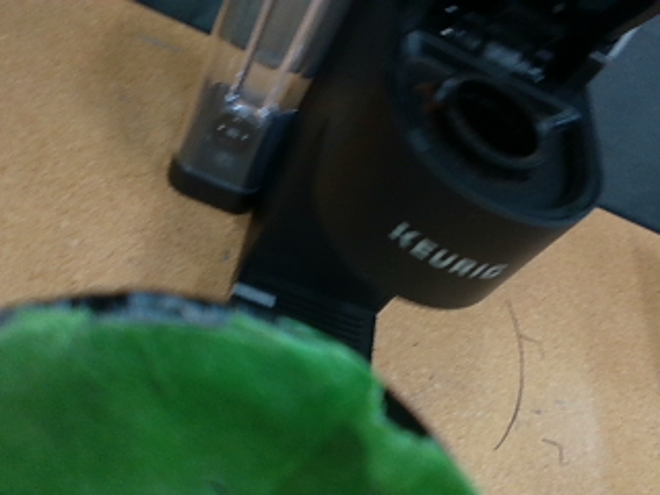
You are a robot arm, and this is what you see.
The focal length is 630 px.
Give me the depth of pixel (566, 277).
approx. 690 mm
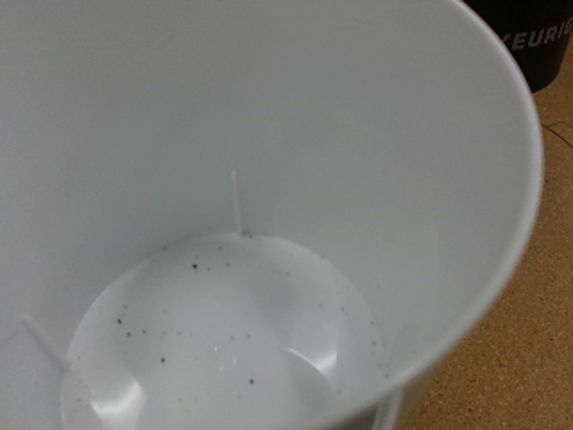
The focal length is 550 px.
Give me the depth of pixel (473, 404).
approx. 395 mm
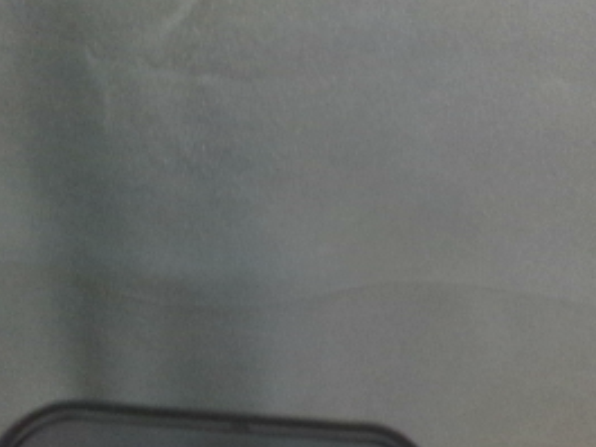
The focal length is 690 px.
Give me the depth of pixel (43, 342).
approx. 393 mm
